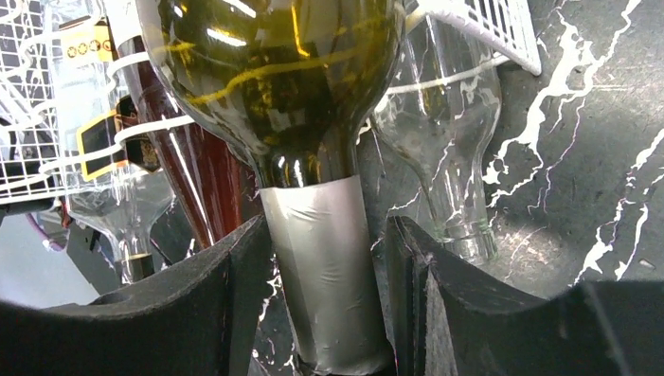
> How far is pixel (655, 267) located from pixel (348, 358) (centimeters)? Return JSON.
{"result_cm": 16.8}
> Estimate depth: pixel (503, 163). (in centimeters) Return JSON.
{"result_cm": 22.3}
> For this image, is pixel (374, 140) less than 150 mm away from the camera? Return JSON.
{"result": false}
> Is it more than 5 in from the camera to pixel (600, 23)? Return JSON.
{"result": true}
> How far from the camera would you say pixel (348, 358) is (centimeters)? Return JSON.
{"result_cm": 11.4}
